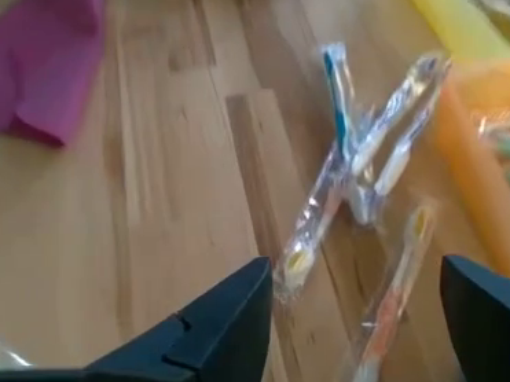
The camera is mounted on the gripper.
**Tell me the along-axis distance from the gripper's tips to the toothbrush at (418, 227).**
201 mm more.

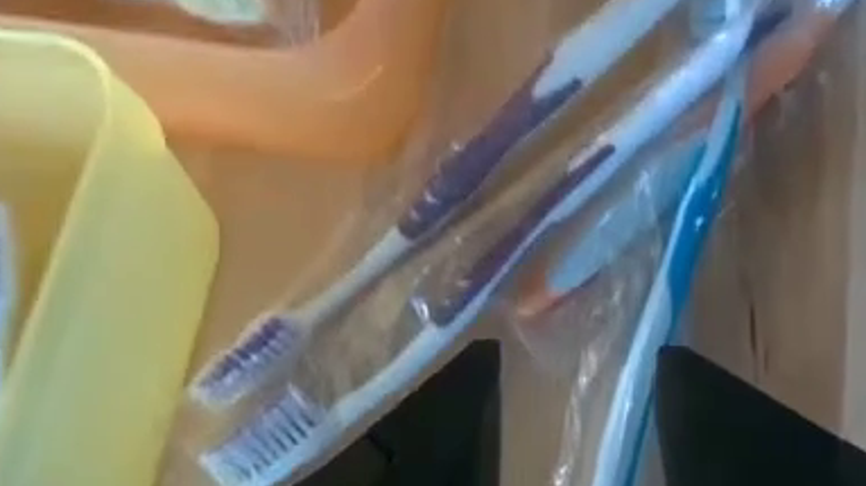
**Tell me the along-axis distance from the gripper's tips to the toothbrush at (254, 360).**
66 mm more.

